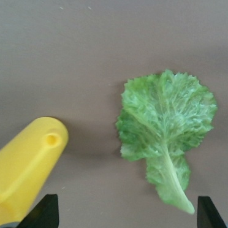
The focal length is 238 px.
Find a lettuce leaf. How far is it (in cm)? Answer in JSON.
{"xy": [166, 127], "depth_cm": 26.8}
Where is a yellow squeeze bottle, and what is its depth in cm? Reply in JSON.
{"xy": [6, 174], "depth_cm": 16.8}
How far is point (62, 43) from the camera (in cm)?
25.1
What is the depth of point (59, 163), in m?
0.298
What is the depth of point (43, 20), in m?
0.243
